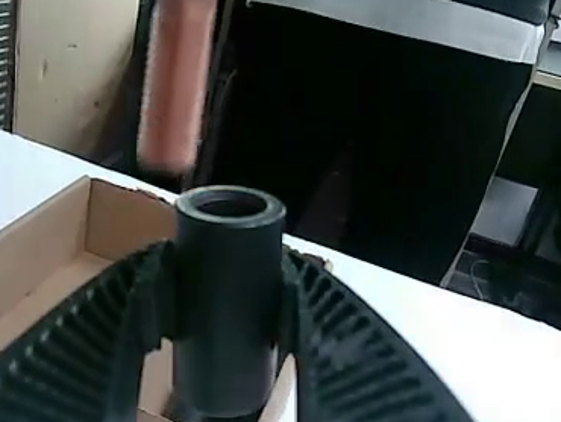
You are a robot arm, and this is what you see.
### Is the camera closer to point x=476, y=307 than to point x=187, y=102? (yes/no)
No.

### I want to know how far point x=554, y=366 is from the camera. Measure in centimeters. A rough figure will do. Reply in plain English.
About 45 cm.

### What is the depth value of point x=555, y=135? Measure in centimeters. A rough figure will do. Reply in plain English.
174 cm from the camera.

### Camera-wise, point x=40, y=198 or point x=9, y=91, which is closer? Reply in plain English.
Point x=40, y=198 is closer.

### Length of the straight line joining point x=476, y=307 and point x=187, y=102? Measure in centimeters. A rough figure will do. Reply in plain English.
roughly 42 cm

